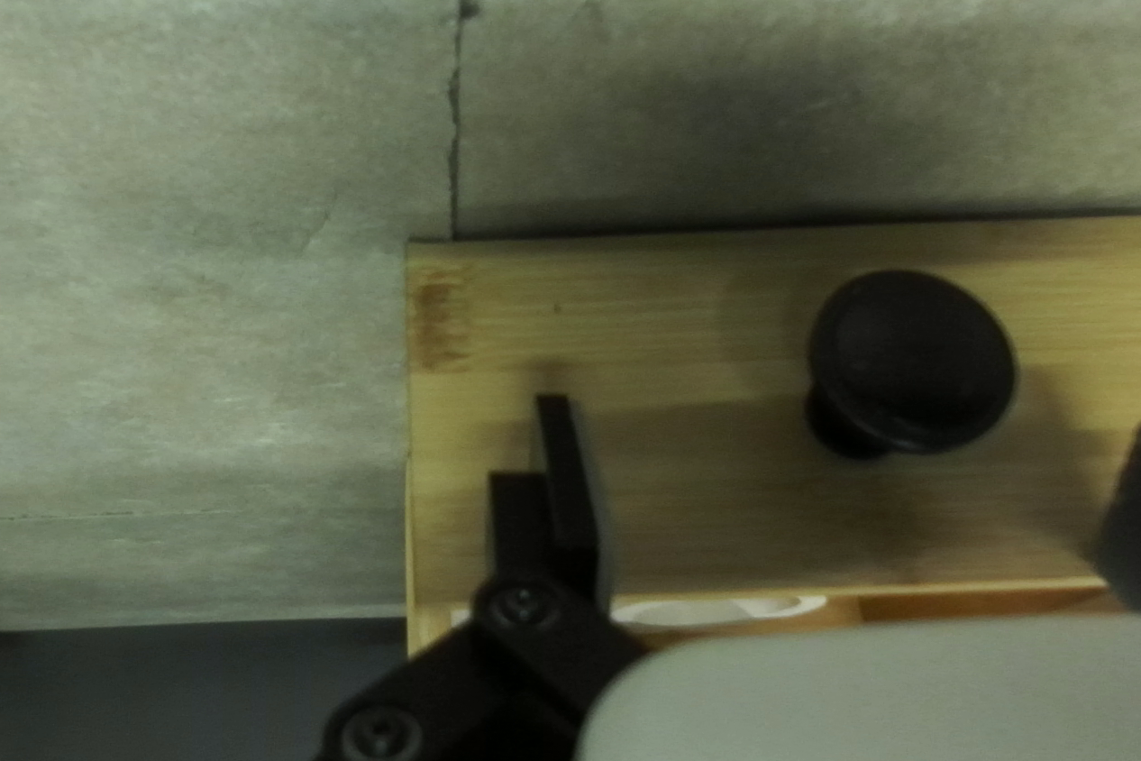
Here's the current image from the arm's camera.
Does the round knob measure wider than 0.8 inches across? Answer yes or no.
Yes.

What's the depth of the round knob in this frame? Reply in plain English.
6.1 inches from the camera.

